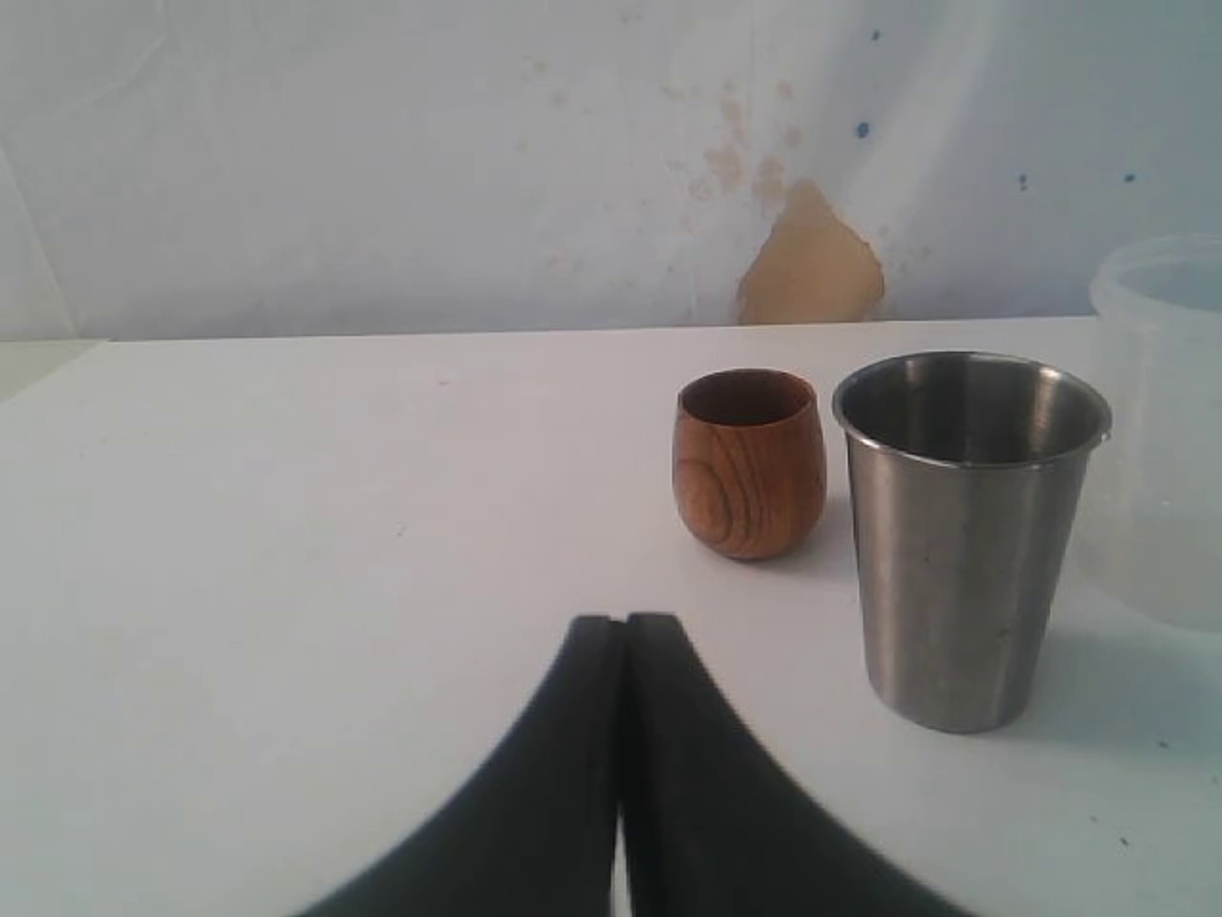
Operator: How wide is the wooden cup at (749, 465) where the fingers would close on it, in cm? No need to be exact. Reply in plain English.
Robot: In reality, the wooden cup at (749, 465) is 7 centimeters wide.
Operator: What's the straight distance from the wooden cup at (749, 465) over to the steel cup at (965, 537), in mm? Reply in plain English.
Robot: Taking depth into account, the wooden cup at (749, 465) and the steel cup at (965, 537) are 129 millimeters apart.
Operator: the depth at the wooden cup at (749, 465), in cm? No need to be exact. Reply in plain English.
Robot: In camera coordinates, the wooden cup at (749, 465) has a depth of 42 centimeters.
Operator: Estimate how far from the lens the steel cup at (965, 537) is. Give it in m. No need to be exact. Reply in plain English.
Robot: Along the camera's viewing axis, the steel cup at (965, 537) is 0.30 meters out.
